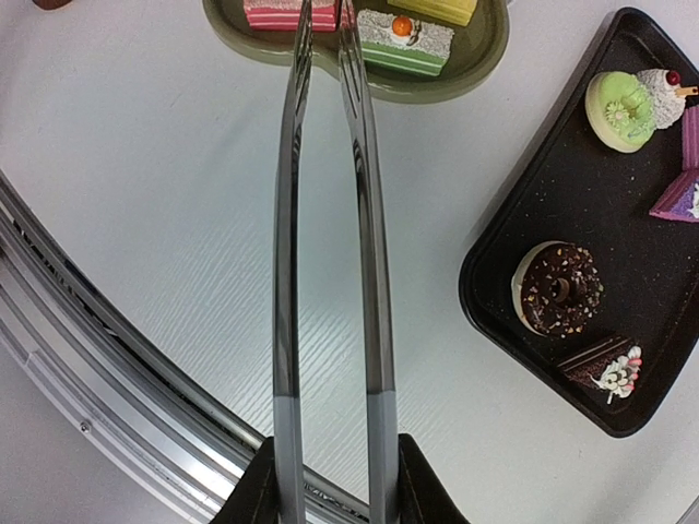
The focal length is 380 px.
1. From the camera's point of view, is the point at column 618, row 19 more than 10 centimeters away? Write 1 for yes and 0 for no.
1
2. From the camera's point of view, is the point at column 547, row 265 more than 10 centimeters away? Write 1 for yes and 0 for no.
1
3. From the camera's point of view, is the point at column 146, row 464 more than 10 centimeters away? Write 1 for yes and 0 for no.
1
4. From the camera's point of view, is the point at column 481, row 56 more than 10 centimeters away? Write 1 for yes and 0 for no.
1
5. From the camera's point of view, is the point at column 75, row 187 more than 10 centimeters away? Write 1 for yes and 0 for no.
1
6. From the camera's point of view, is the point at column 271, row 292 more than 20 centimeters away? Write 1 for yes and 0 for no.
1
